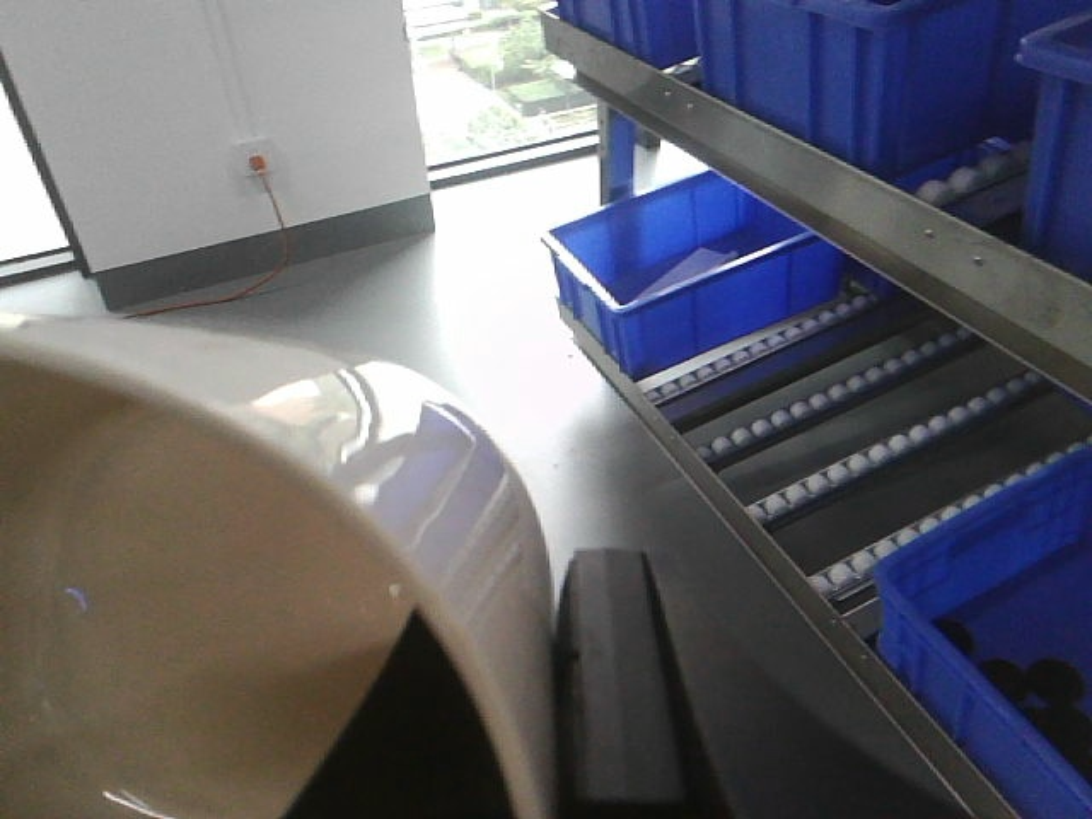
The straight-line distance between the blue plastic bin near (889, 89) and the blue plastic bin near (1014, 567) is 615 millimeters.
